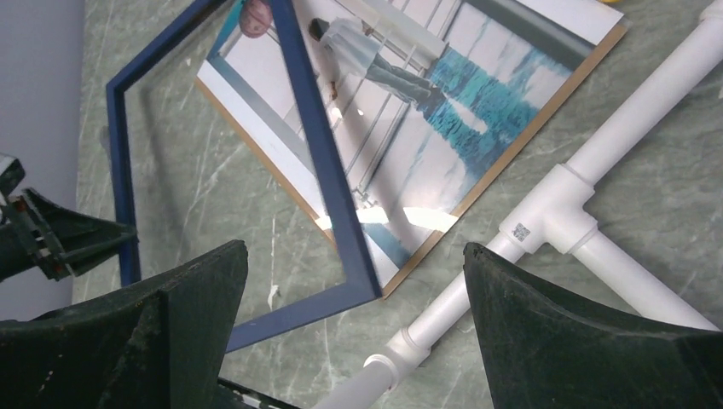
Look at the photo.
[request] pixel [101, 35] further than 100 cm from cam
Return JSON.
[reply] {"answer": false}
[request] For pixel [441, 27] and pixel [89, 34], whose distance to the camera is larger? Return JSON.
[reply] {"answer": "pixel [89, 34]"}
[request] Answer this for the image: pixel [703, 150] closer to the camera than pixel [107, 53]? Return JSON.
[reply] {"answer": true}
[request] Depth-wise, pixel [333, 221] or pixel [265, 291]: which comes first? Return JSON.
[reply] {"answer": "pixel [333, 221]"}
